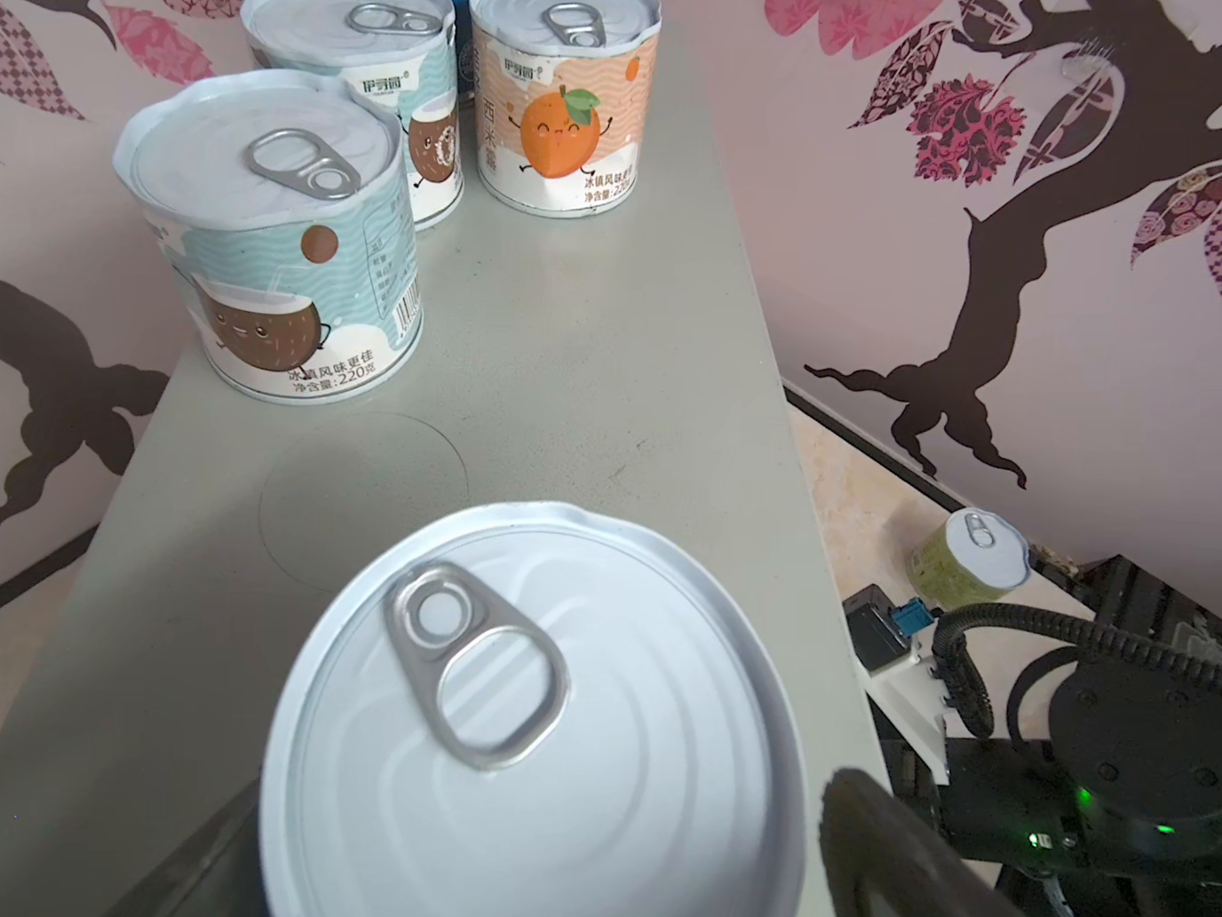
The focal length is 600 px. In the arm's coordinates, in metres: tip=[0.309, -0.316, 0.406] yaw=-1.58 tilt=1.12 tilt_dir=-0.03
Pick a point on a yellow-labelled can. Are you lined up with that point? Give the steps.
Yellow-labelled can: pixel (526, 794)
Going straight down, the gripper lands at: (547, 814)
Gap right in the image ≈ -0.004 m
Gap up in the image ≈ 0.000 m
Image right, in the arm's axes = (cos(yaw), sin(yaw)) = (cos(-1.58), sin(-1.58)) = (-0.009, -1.000)
Image up, in the arm's axes = (-sin(yaw), cos(yaw)) = (1.000, -0.009)
Move = gap right × image right + gap up × image up = -0.004 × (-0.009, -1.000) + 0.000 × (1.000, -0.009) = (0.000, 0.004) m
Goal = tip + move = (0.309, -0.316) + (0.000, 0.004) = (0.309, -0.312) m
Length of the move = √(0.000² + 0.004²) = 0.004 m
Lined up (within 0.02 m)? 0.004 < 0.02, so yes
